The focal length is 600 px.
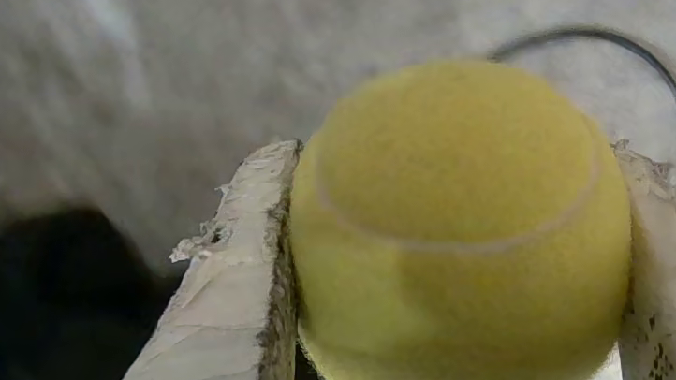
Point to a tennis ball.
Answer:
(459, 242)

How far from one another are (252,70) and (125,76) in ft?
0.32

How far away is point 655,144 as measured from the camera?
0.45 meters

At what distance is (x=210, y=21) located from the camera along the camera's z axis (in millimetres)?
442

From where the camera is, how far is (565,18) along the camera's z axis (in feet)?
1.35

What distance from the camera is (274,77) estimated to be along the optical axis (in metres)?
0.46

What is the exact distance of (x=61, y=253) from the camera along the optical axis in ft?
1.81

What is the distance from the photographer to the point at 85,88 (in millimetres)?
481

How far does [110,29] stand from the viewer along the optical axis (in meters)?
0.45

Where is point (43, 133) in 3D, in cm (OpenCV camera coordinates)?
(-23.4, -4.5, 50.7)

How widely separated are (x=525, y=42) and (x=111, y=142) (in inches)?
13.12

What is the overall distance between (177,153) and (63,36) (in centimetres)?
11.7

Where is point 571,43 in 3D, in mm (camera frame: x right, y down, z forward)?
(168, -106, 420)

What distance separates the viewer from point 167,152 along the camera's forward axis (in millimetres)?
504

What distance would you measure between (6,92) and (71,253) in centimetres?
14.7
